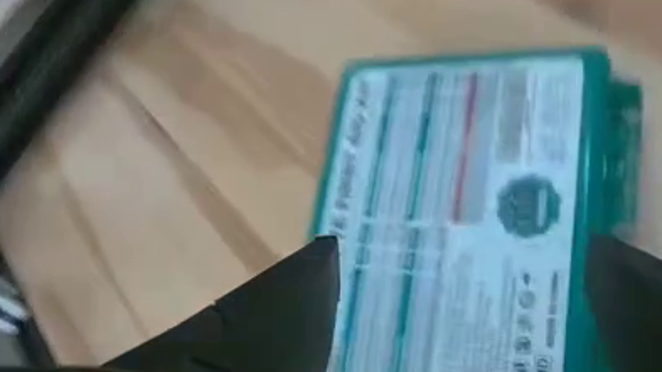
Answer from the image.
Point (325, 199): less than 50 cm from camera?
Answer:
yep
